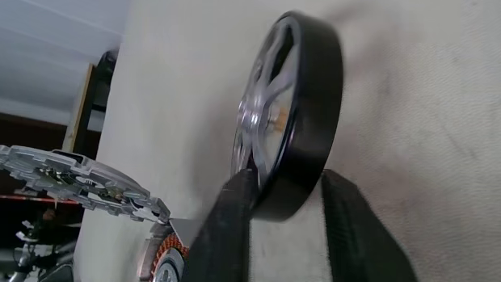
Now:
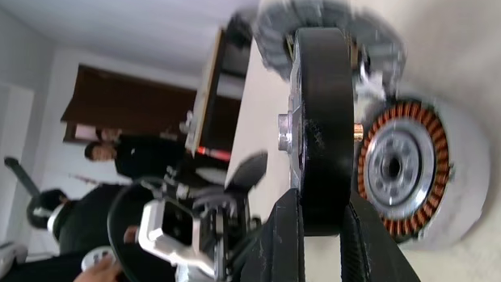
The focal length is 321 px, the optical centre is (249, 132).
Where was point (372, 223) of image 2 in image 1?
on the gripper
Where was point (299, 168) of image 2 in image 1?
on the gripper
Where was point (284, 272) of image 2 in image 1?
on the gripper
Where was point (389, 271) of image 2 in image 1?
on the gripper
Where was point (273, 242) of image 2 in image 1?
on the gripper
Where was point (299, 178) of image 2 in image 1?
on the gripper
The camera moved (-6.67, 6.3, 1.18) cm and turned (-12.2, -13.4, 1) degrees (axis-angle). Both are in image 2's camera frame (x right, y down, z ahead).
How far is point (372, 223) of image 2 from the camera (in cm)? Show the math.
Match in image 1: it moves with the camera, so can't triangulate
Depth ≈ 7.6 cm
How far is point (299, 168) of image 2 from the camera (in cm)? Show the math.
Match in image 1: it moves with the camera, so can't triangulate
Depth ≈ 8.4 cm
